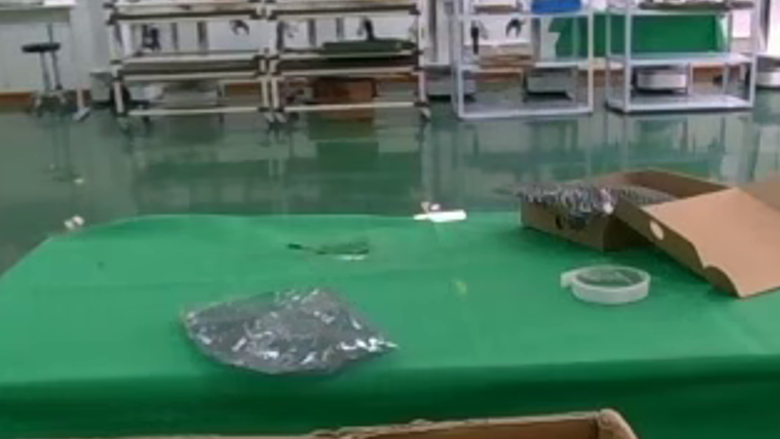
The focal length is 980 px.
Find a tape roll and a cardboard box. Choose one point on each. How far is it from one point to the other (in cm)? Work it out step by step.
Tape roll: pixel (604, 283), depth ≈ 109.2 cm
Cardboard box: pixel (763, 235), depth ≈ 116.9 cm
Gap across the image ≈ 21.4 cm
Depth gap = 116.9 − 109.2 = 7.7 cm
Straight-line distance = √(gap across the image² + depth gap²) = √(21.4² + 7.7²) = 22.7 cm
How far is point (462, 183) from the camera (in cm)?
487.1
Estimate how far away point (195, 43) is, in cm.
646.0
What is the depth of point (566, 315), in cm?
100.5
